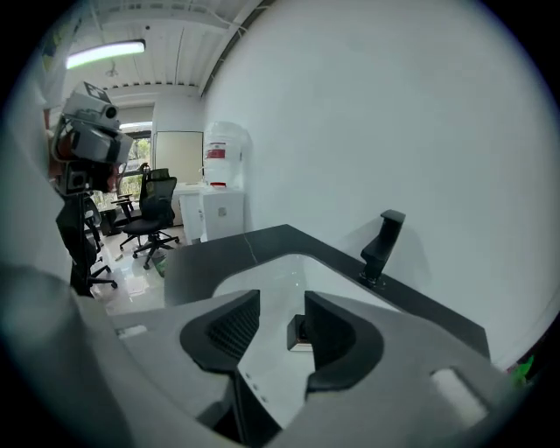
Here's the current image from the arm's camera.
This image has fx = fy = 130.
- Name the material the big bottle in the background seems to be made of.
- clear plastic
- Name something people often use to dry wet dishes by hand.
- a tea towel
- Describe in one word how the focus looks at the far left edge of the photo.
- blurry
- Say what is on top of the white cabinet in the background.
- a large clear water bottle
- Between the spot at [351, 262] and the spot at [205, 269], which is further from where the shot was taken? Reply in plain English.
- In this photo, of the spot at [205, 269] and the spot at [351, 262], the more distant one is the spot at [351, 262].
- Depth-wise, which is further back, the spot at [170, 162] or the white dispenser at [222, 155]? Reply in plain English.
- Of the pair the spot at [170, 162] and the white dispenser at [222, 155], the one farther out is the spot at [170, 162].
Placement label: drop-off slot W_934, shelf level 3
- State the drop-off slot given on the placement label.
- The drop-off slot is W_934.
